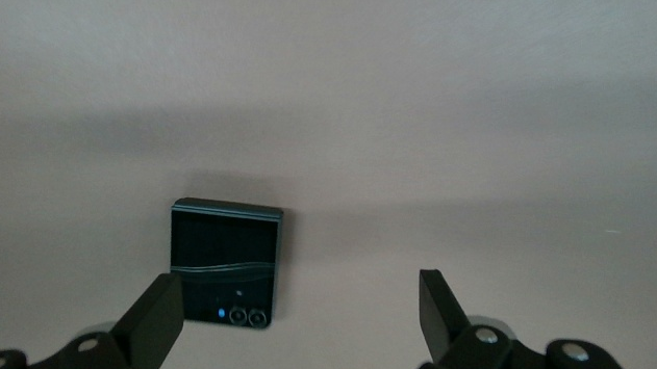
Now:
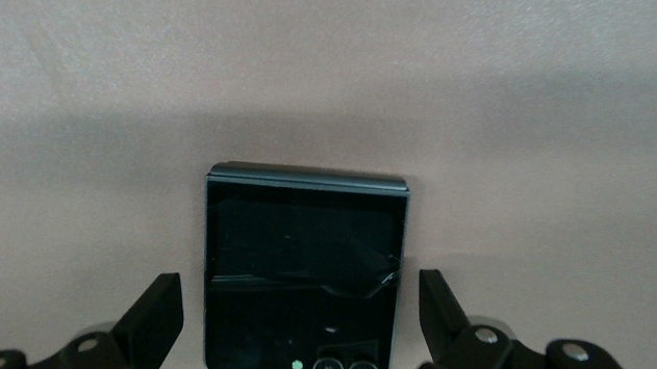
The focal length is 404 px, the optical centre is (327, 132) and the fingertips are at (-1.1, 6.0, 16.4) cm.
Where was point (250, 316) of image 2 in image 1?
[195, 284]
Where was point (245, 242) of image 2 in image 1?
[192, 244]
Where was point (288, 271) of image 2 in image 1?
[216, 260]
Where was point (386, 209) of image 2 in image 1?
[268, 228]
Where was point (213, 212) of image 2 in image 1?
[175, 228]
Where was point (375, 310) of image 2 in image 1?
[261, 281]
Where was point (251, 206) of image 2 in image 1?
[195, 224]
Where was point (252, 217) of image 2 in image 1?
[196, 230]
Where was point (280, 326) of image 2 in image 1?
[212, 291]
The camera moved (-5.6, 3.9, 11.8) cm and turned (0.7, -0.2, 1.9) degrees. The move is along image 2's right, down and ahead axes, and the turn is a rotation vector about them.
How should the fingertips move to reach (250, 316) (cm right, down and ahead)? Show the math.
Same point in image 1: (195, 284)
Lens distortion: small
With the camera's turn undone = (195, 284) rotated by (-0.7, 0.2, -1.9) degrees = (201, 294)
Disparity in x = 201 − 250 = -49 px
Pixels from centre = 201 − 327 = -126 px
Depth = (focal length × move right − pixels from centre × move ahead) ÷ disparity = (404 × (-5.6) − (-126) × 11.8) ÷ (-49) = (-2262.4 − (-1486.8)) ÷ (-49) = -775.6 ÷ (-49) = 15.8 cm
Right of the camera = (x − centre x) × depth ÷ focal length = (250 − 327) × 15.8 ÷ 404 = -3.0 cm
Down from the camera = (y − centre y) × depth ÷ focal length = (316 − 132) × 15.8 ÷ 404 = 7.2 cm
From the fingertips = (right, down, depth) − fingertips = (-3.0, 7.2, 15.8) − (-1.1, 6.0, 16.4) = (-1.9, 1.2, -0.6) cm
Is that point where the fingertips would close? maybe
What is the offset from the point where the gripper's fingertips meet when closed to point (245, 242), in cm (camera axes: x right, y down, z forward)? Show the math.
Same point in image 1: (192, 244)
Lens distortion: small
With the camera's turn undone = (192, 244) rotated by (-0.7, 0.2, -1.9) degrees = (197, 254)
Disparity in x = 197 − 245 = -48 px
Pixels from centre = 197 − 327 = -130 px
Depth = (focal length × move right − pixels from centre × move ahead) ÷ disparity = (404 × (-5.6) − (-130) × 11.8) ÷ (-48) = (-2262.4 − (-1534)) ÷ (-48) = -728.4 ÷ (-48) = 15.2 cm
Right of the camera = (x − centre x) × depth ÷ focal length = (245 − 327) × 15.2 ÷ 404 = -3.1 cm
Down from the camera = (y − centre y) × depth ÷ focal length = (242 − 132) × 15.2 ÷ 404 = 4.1 cm
From the fingertips = (right, down, depth) − fingertips = (-3.1, 4.1, 15.2) − (-1.1, 6.0, 16.4) = (-2.0, -1.9, -1.2) cm
Is that point where the fingertips would close? no
